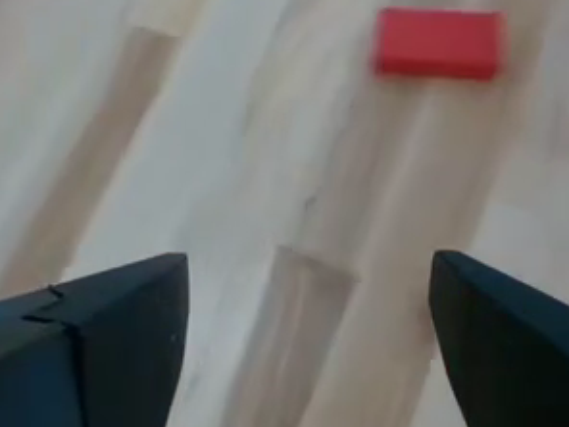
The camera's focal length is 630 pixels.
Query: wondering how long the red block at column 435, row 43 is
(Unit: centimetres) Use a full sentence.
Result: The span of the red block at column 435, row 43 along its longest direction is 6.1 centimetres.
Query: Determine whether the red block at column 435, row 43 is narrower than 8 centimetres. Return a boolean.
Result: True
